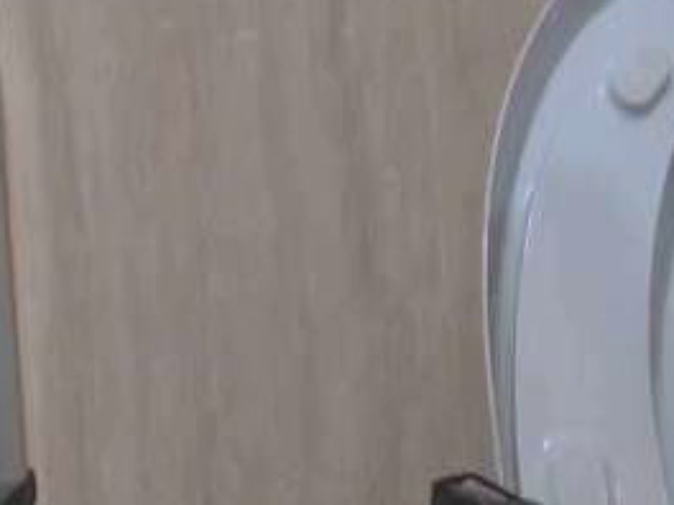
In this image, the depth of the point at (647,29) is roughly 0.615 m.
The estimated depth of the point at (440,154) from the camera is 0.842 m.
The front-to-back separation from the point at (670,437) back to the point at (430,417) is 0.242 m.
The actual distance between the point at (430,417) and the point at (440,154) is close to 0.193 m.
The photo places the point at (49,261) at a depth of 0.812 m.
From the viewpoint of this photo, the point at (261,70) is 0.838 m away.
